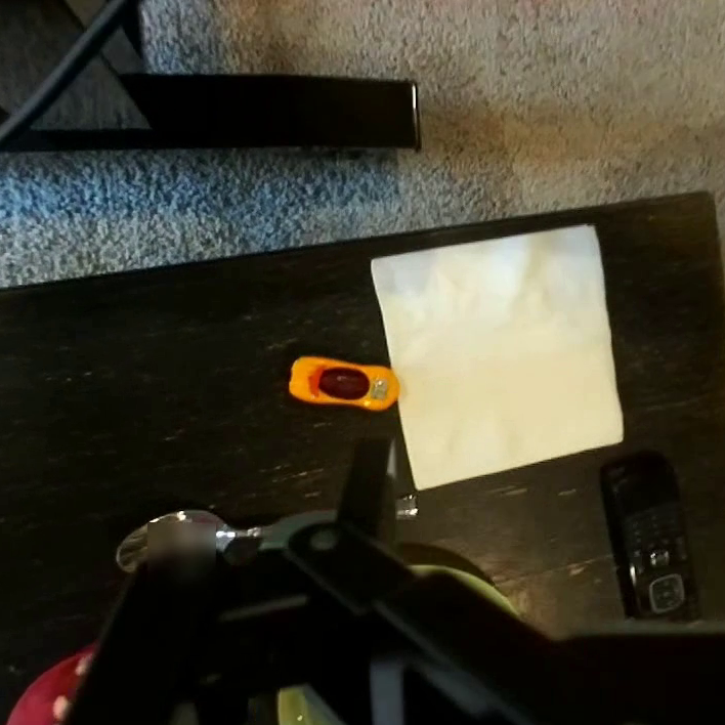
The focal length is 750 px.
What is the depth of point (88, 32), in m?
0.335
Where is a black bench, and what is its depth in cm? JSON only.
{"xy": [104, 389], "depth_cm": 48.2}
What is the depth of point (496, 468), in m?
0.546
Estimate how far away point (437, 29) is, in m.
0.992
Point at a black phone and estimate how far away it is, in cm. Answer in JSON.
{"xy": [652, 538], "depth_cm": 56.2}
